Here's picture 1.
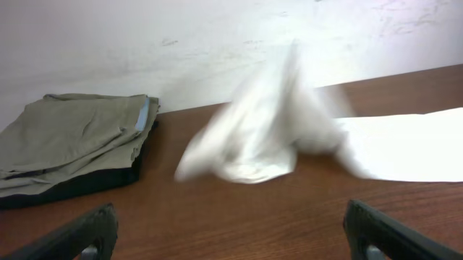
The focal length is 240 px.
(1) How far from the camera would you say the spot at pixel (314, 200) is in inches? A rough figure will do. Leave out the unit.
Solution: 12
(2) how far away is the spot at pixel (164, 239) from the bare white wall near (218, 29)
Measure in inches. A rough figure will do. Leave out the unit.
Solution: 18
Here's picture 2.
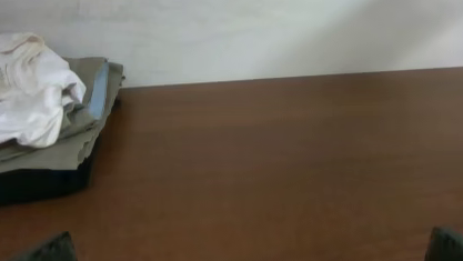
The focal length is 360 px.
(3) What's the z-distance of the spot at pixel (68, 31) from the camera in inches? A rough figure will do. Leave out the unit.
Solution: 22
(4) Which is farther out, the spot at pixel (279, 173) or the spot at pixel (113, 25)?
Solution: spot at pixel (113, 25)
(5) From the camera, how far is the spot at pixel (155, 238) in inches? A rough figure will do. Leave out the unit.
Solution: 13
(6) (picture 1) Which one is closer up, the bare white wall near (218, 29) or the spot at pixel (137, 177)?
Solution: spot at pixel (137, 177)
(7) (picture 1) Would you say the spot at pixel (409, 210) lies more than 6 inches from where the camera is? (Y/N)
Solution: Y
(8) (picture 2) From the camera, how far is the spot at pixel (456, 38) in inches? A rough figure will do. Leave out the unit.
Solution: 25
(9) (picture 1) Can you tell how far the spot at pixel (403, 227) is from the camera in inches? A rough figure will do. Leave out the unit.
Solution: 3
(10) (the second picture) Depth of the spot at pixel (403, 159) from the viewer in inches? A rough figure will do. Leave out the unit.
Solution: 16
